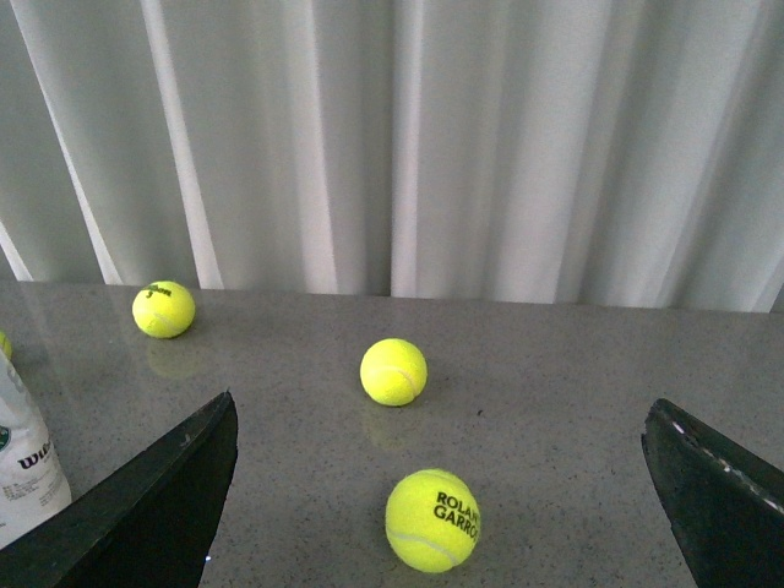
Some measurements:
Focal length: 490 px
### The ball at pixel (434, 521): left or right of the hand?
right

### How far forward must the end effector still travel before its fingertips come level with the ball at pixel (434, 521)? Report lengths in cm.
13 cm

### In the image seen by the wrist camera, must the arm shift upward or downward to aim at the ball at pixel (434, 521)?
down

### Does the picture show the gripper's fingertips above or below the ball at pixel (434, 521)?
above

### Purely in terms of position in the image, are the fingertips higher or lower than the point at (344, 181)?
lower

